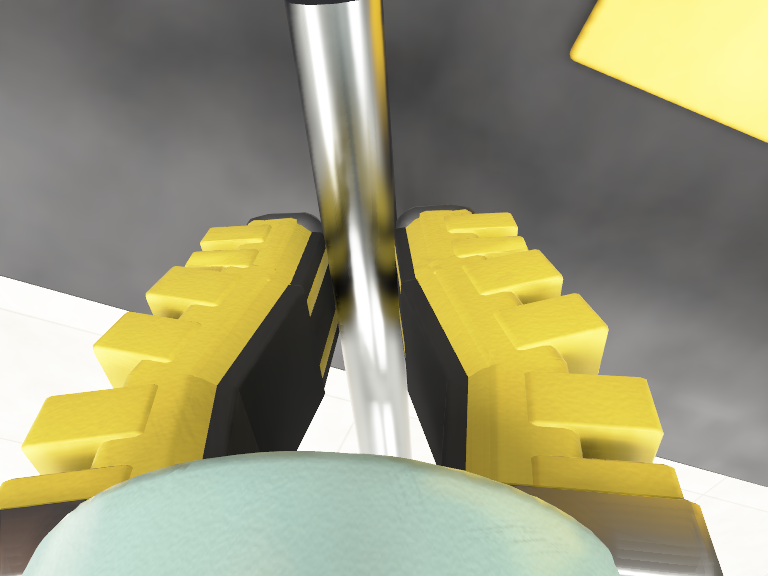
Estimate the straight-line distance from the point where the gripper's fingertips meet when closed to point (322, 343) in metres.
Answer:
0.013

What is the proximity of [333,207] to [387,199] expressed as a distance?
0.035ft

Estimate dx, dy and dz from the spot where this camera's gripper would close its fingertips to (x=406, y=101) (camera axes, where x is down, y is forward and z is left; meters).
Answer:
(-0.051, 0.026, -0.010)

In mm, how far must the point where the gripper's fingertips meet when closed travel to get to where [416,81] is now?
61

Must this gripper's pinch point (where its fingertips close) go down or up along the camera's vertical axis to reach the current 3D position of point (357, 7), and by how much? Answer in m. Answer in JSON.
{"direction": "up", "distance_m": 0.045}

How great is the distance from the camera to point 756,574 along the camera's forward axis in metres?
2.138

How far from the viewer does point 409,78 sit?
0.461ft

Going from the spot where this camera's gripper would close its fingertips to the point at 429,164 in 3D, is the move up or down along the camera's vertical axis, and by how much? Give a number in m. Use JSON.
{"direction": "up", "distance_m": 0.037}

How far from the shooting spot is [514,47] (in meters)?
0.135

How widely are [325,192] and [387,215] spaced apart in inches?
0.52

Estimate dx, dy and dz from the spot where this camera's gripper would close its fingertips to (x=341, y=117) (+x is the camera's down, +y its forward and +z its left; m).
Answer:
(-0.031, -0.024, 0.003)

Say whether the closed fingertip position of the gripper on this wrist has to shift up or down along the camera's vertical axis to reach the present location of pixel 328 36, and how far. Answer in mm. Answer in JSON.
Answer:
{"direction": "up", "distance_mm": 42}

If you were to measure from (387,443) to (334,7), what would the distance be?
0.110 metres

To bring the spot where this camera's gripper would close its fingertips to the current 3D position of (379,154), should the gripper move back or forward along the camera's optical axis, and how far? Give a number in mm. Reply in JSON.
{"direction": "back", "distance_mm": 18}

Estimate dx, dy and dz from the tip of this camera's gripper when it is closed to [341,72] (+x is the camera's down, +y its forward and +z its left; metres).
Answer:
(-0.037, -0.029, 0.003)

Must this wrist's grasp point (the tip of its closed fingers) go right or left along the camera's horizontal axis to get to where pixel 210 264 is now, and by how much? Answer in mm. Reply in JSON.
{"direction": "left", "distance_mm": 28}

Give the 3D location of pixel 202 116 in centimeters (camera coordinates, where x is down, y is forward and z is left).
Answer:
(-4.7, 14.8, 4.9)

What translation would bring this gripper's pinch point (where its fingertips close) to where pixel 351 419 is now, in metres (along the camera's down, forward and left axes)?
(0.392, 1.515, 0.093)

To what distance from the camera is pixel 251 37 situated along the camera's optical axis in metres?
0.136

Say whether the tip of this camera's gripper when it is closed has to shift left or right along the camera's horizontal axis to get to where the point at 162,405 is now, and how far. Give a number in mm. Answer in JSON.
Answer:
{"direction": "left", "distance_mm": 26}
